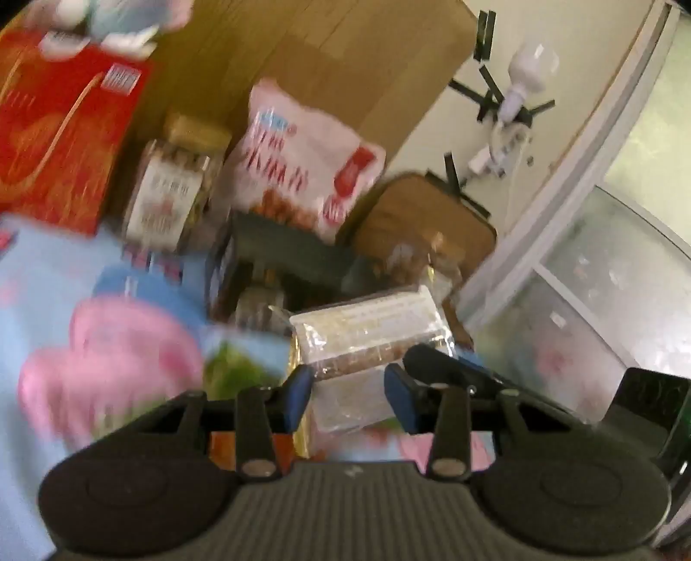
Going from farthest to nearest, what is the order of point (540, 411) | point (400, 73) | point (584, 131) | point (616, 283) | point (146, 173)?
point (584, 131) → point (616, 283) → point (400, 73) → point (146, 173) → point (540, 411)

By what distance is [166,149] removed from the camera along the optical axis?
0.258m

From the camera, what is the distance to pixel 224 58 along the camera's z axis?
30.0cm

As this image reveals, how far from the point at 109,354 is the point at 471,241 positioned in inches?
26.89

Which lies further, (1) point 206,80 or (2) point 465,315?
(2) point 465,315

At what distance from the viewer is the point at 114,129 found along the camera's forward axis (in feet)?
0.679

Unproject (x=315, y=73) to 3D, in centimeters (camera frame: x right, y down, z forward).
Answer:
(-5.3, -30.3, 35.9)

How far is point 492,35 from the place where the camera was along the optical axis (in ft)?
1.267

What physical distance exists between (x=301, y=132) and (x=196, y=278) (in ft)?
0.733

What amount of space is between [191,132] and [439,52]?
39.3 centimetres

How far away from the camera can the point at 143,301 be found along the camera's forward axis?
0.251 meters

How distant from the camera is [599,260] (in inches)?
22.24

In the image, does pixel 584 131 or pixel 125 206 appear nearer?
pixel 125 206

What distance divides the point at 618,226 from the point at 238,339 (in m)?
0.779

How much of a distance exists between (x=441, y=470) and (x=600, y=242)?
0.761 metres

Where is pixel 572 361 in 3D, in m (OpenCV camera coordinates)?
(0.473, 0.140, 0.571)

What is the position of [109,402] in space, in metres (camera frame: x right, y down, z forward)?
(-0.165, 0.071, 0.162)

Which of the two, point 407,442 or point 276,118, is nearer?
point 407,442

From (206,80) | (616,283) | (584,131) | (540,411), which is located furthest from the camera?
(584,131)

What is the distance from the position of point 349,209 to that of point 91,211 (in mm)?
344

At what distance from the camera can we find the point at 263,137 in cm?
34.9

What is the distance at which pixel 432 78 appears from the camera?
0.419m

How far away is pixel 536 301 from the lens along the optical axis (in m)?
0.668
